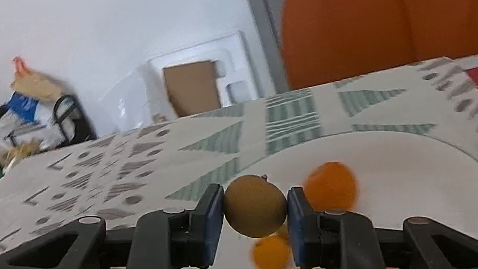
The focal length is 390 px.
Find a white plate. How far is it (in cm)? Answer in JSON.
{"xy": [407, 174], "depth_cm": 25.5}
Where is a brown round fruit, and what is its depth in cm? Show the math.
Pixel: (253, 204)
Edge pixels: (237, 231), (270, 183)
Apparent size = √((270 − 237)² + (231 − 183)²) = 58 px
Physical size ≈ 1.9 cm
Distance = focal length × physical size / apparent size = 390 × 1.9 / 58 = 12.8 cm
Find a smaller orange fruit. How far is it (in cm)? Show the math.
Pixel: (331, 183)
Edge pixels: (303, 186), (357, 186)
Apparent size = 357 − 303 = 54 px
Physical size ≈ 3.6 cm
Distance = focal length × physical size / apparent size = 390 × 3.6 / 54 = 26.0 cm
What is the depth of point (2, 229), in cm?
38.0
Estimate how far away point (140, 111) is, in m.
1.633
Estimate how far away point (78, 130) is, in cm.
184.3
